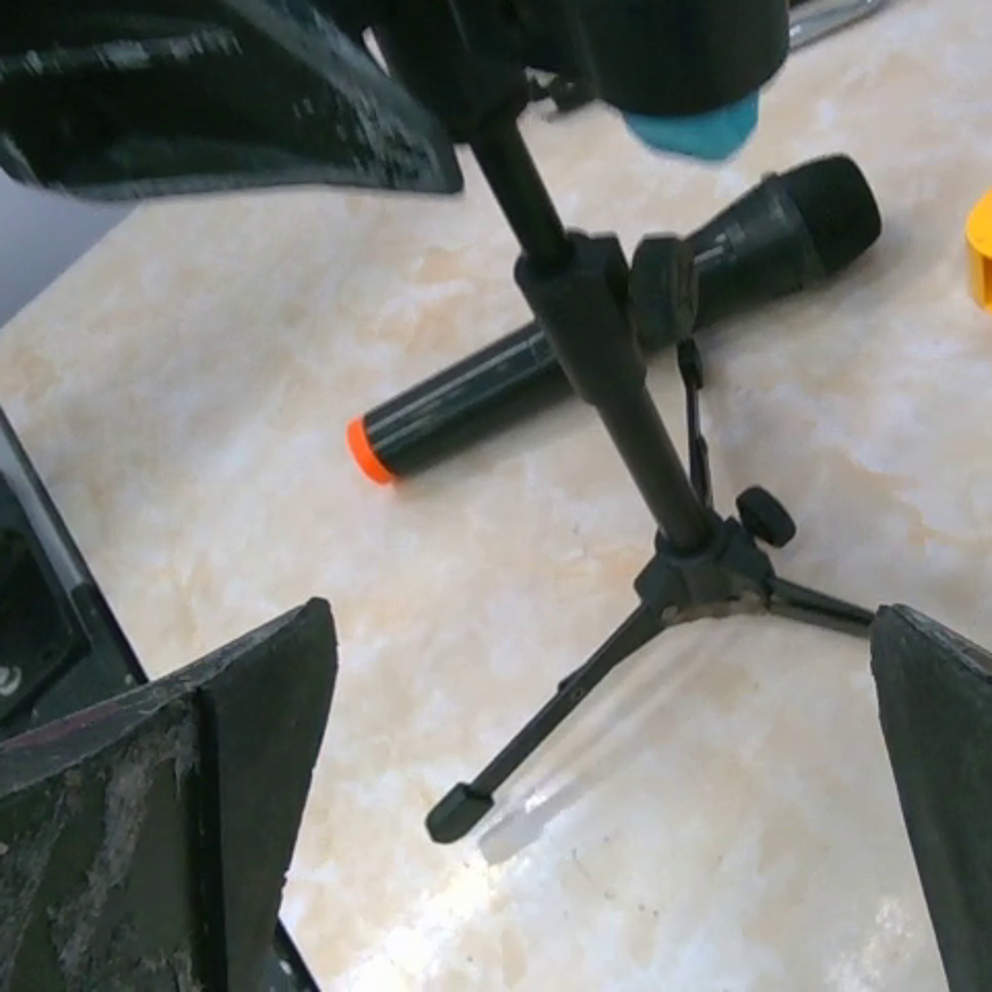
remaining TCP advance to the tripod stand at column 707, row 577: 7.8 cm
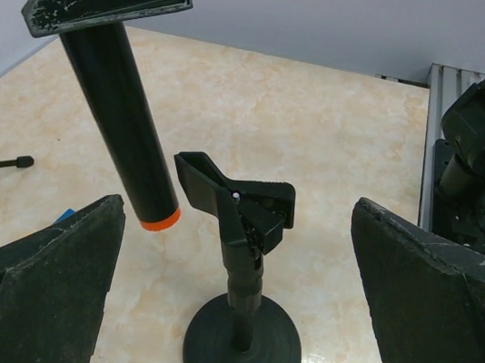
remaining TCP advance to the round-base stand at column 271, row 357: 0.9 cm
